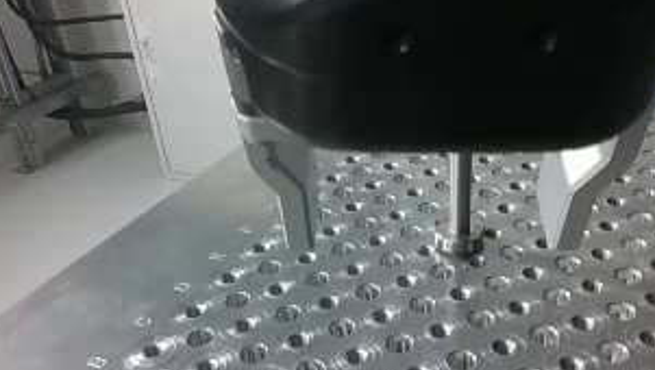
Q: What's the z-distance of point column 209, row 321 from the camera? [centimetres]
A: It's roughly 22.2 cm from the lens.
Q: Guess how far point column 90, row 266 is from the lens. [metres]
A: I'd say 0.257 m.
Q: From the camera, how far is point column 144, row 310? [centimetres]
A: Roughly 23.0 cm.
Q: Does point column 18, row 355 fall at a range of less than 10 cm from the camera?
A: Nope
